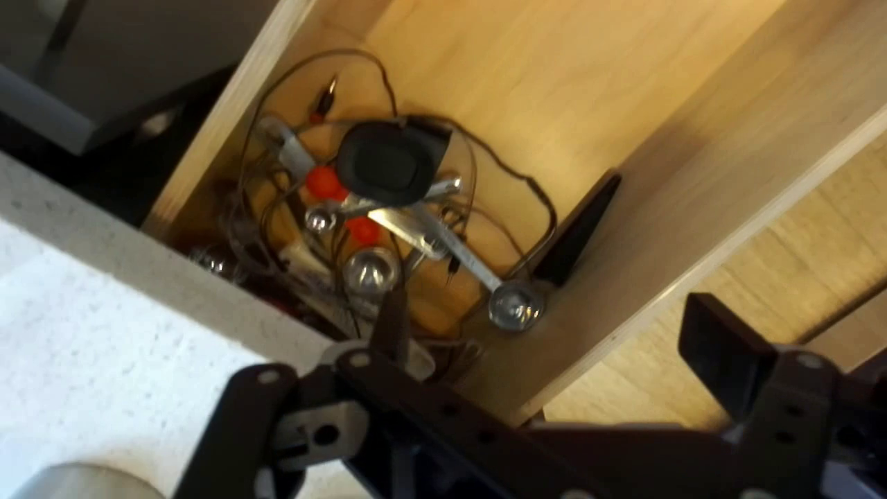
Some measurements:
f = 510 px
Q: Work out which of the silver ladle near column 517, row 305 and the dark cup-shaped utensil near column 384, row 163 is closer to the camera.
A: the dark cup-shaped utensil
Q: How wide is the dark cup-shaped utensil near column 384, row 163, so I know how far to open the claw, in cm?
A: around 6.0cm
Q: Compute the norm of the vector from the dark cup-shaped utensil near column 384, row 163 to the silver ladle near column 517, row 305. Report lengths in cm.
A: around 14.4cm
